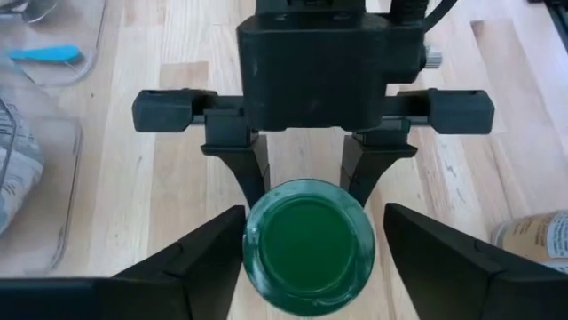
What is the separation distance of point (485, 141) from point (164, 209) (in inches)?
11.62

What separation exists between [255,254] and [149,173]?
195 mm

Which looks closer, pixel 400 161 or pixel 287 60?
pixel 287 60

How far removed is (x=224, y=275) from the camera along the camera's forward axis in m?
0.08

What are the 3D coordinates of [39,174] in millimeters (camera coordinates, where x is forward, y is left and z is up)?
(224, 194, -9)

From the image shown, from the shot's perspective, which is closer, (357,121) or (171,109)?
(357,121)

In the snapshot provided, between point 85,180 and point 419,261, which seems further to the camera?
point 85,180

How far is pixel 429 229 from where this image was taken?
79mm

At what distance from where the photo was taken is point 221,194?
0.812ft

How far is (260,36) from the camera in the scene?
0.266 ft

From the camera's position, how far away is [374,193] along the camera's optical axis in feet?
0.82

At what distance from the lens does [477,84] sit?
0.28 metres

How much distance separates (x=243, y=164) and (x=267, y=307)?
130 mm

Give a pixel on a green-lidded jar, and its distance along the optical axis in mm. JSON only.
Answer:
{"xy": [309, 244], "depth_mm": 92}

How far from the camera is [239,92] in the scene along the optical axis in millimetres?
277

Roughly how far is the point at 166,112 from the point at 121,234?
14.8 cm

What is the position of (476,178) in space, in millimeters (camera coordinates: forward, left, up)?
(255, -170, -14)

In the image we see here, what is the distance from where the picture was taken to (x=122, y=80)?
0.917 ft
